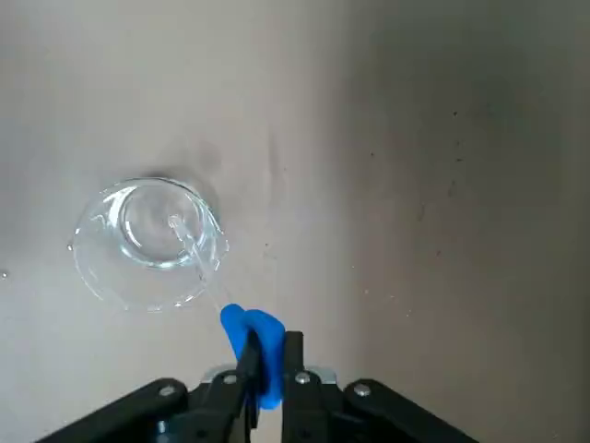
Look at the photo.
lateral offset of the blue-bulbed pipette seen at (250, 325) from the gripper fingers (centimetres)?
Left 1.1 cm
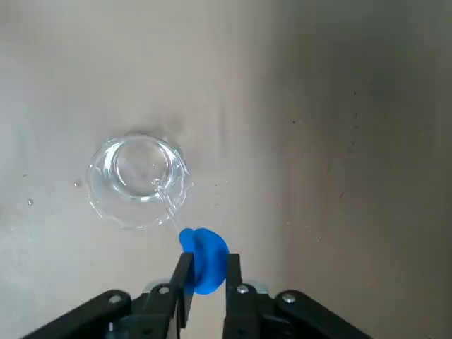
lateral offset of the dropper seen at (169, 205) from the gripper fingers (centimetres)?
Left 7.3 cm
